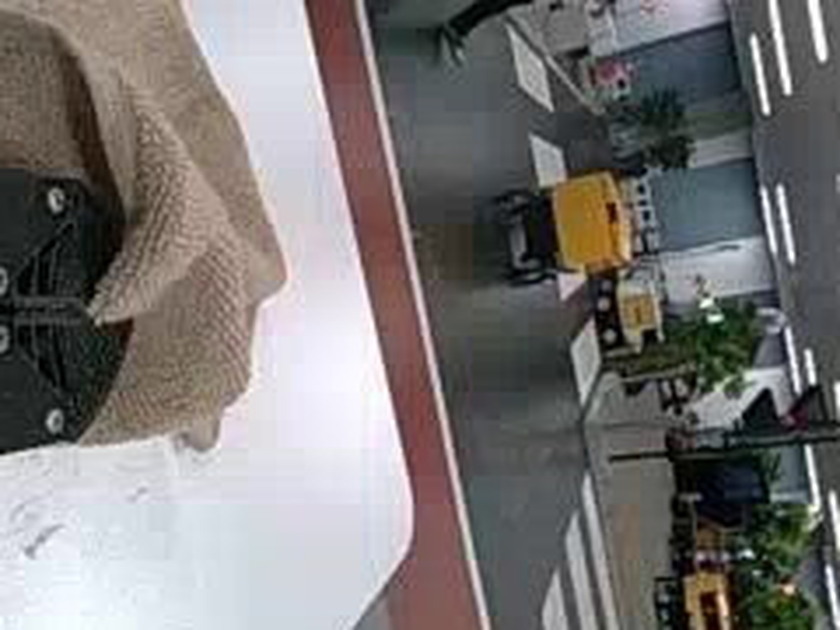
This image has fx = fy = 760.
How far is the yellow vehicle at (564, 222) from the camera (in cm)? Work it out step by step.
Physical span ≈ 51.8 cm
Endpoints: (558, 188), (574, 271)
Span in the image = √((574 − 558)² + (271 − 188)²) = 85 px
Distance from the camera = focal length × physical span / span in the image = 760 × 51.8 / 85 = 463.2 cm
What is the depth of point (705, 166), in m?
12.795
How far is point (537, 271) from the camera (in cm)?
487.4
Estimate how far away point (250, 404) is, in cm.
38.5
